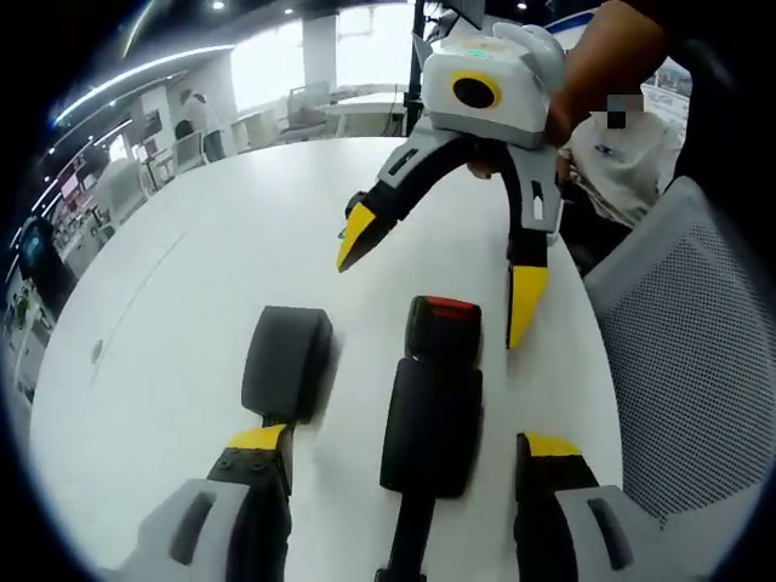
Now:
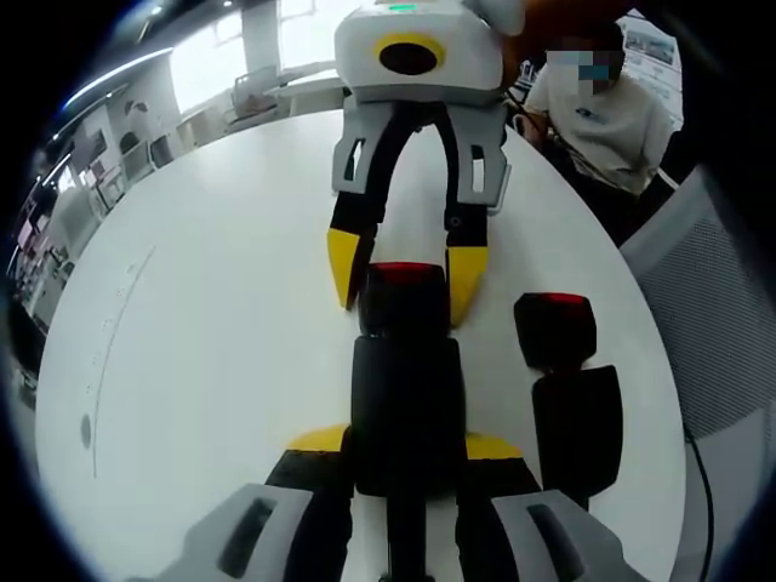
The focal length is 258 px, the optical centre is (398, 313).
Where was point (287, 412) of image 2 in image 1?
[230, 349]
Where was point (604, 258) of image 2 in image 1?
[556, 284]
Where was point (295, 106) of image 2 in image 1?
[342, 126]
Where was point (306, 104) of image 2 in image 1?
[353, 126]
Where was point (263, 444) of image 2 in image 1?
[209, 365]
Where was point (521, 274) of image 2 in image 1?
[441, 285]
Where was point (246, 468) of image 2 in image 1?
[193, 379]
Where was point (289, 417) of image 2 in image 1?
[229, 352]
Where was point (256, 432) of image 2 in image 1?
[208, 357]
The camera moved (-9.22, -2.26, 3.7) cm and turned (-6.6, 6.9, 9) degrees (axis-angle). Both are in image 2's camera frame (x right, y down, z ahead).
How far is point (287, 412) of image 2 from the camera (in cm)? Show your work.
Same point in image 1: (230, 349)
Lens distortion: too large to triangulate
Estimated depth ~ 12.6 cm
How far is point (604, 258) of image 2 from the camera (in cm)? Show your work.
Same point in image 1: (556, 284)
Lens distortion: too large to triangulate
Estimated depth ~ 20.5 cm
